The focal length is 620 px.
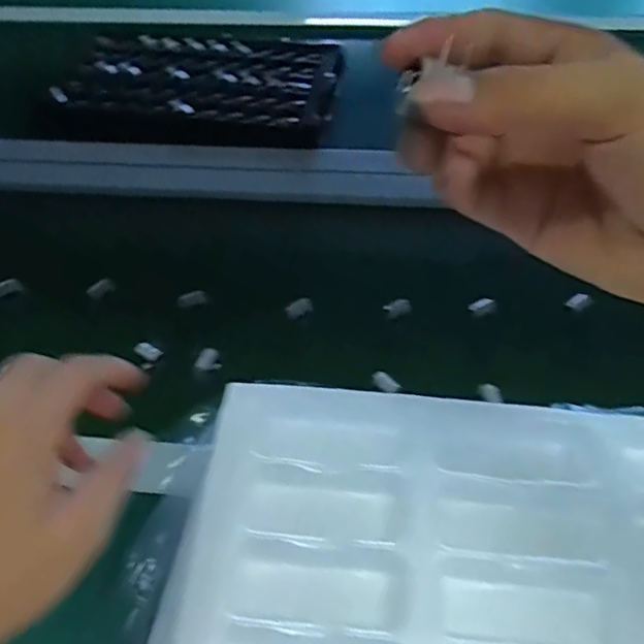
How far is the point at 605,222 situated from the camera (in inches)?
8.80

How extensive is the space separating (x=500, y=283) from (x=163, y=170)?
361mm

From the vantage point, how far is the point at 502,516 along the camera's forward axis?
1.127ft

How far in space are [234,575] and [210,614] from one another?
22 mm

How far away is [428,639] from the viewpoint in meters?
0.307

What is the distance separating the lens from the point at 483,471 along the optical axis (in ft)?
1.172

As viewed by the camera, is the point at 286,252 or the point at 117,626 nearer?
the point at 117,626

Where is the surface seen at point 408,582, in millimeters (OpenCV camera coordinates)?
(45, 136, 326)

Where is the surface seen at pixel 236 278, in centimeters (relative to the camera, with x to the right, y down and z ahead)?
(-8.0, -4.1, 58.6)

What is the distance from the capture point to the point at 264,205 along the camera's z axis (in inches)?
25.70

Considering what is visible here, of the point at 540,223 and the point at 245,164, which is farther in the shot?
the point at 245,164

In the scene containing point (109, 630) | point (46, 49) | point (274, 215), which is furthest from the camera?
point (46, 49)

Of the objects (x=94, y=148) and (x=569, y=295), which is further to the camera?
(x=94, y=148)

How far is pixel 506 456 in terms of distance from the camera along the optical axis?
0.362 metres

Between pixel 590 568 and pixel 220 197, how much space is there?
0.489 meters

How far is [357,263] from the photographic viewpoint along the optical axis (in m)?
0.609

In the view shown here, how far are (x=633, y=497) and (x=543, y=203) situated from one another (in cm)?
20.2

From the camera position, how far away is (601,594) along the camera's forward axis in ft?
1.064

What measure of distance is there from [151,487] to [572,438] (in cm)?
28.7

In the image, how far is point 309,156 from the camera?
2.101ft

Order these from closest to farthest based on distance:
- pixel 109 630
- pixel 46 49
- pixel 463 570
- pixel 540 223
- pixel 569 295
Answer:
pixel 540 223 → pixel 463 570 → pixel 109 630 → pixel 569 295 → pixel 46 49

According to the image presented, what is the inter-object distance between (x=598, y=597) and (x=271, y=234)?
42.4 cm

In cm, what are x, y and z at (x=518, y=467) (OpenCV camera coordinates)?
(11.3, 8.3, 35.8)
